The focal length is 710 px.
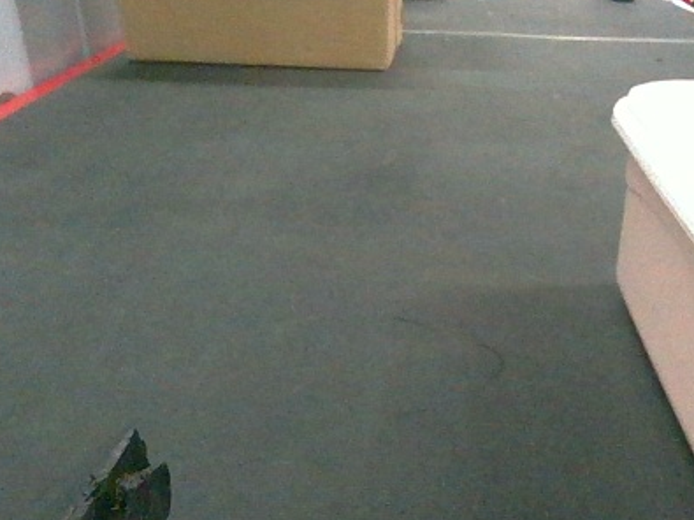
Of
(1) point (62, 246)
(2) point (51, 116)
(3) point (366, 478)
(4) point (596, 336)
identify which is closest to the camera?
(3) point (366, 478)

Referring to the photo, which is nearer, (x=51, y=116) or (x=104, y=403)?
(x=104, y=403)

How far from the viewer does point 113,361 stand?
0.50 metres

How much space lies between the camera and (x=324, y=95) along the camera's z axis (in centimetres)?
108.5

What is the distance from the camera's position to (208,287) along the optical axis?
1.907ft

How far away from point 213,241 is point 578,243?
0.33 m

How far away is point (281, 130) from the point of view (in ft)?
3.08

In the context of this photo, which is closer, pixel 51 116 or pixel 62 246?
pixel 62 246

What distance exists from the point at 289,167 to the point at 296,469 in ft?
1.58

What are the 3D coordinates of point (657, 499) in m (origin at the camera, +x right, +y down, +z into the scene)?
(0.168, 0.130, 0.367)

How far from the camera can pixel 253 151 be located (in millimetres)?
871

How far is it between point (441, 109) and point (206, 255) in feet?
1.67

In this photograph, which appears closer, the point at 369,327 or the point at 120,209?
the point at 369,327

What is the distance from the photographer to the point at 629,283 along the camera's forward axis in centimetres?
49.9

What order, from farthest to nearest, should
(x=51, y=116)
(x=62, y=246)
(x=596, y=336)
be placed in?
1. (x=51, y=116)
2. (x=62, y=246)
3. (x=596, y=336)

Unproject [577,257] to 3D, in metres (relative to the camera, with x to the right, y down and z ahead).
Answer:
(0.202, -0.002, 0.615)

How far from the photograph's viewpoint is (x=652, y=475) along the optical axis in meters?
0.38

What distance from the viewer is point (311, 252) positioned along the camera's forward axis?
2.078ft

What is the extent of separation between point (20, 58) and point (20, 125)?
0.20 metres

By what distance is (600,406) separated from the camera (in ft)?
1.42

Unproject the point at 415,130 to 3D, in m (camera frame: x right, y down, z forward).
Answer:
(0.089, -0.169, 0.936)

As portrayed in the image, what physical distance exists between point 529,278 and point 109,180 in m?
0.47

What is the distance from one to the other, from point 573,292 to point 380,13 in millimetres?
757
